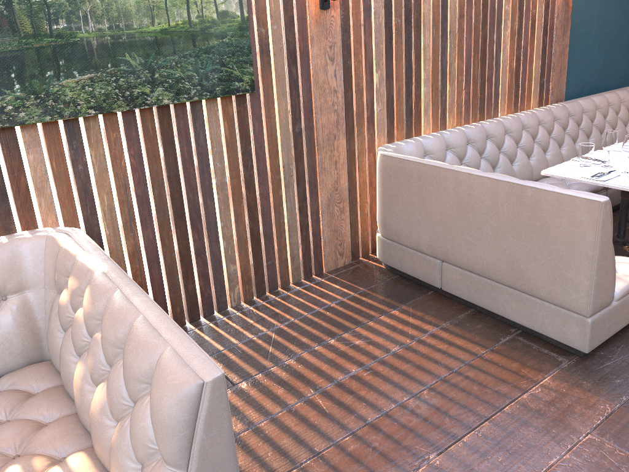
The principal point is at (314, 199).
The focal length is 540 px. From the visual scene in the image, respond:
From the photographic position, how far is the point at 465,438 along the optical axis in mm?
2307

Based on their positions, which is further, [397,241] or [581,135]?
[581,135]

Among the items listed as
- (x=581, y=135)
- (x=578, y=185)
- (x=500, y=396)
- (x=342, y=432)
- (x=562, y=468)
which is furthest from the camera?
(x=581, y=135)

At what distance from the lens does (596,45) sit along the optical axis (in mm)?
5517

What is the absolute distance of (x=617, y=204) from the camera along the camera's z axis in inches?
184

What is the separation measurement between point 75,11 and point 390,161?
6.65 feet

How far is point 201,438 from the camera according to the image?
143 cm

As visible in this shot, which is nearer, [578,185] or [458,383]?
[458,383]

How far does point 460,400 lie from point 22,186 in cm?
233

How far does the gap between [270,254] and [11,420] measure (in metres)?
1.78

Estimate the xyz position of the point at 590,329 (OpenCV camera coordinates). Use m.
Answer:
(1.36, 0.64, 2.68)

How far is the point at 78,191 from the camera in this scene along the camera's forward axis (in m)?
2.80

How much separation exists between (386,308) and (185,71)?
1.84 metres

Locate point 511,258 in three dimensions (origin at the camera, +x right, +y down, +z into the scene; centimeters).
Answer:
(107, 32, 296)

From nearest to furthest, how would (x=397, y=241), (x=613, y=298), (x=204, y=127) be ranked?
(x=613, y=298)
(x=204, y=127)
(x=397, y=241)

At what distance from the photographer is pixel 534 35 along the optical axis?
480cm

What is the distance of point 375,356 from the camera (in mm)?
2911

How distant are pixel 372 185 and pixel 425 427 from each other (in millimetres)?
1974

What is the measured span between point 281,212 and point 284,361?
3.37ft

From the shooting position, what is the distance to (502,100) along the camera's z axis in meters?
4.72

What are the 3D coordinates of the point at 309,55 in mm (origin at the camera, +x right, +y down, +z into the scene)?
(-29, -917, 3469)

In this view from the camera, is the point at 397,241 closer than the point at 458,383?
No

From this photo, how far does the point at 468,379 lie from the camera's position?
2.68 meters
